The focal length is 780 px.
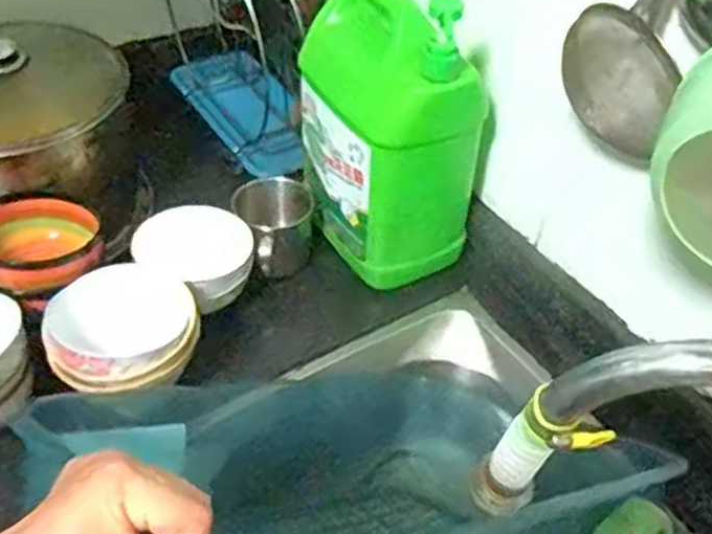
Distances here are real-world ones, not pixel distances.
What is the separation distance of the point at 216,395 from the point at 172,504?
1.146 feet

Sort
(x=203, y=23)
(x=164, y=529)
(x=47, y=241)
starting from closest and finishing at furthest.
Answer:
(x=164, y=529)
(x=47, y=241)
(x=203, y=23)

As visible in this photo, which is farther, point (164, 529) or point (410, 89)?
point (410, 89)

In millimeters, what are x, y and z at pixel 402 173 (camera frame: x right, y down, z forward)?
(45, -88, 733)

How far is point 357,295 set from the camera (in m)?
0.857

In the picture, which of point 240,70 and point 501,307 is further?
point 240,70

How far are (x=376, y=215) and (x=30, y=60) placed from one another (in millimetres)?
355

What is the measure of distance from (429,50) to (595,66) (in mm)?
149

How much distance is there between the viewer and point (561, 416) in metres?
0.409

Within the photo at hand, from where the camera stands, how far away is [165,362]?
2.130ft

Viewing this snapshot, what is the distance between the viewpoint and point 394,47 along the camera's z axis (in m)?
0.698

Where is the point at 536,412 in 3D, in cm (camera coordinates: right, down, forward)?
(10.0, 8.0, 42.1)

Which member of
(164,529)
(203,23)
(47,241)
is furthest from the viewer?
(203,23)

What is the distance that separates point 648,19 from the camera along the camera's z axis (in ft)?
1.750

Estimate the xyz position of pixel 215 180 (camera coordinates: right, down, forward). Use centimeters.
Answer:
(-18.4, -11.4, 104.7)

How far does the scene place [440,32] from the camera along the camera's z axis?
661 millimetres

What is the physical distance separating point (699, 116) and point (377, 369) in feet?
1.363

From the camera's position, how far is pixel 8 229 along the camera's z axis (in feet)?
2.425

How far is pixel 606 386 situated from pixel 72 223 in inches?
21.74

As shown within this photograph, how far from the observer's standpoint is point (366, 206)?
0.756 metres

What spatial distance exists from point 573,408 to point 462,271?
453 millimetres

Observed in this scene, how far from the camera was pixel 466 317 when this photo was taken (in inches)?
31.71

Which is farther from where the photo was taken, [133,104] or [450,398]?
[133,104]
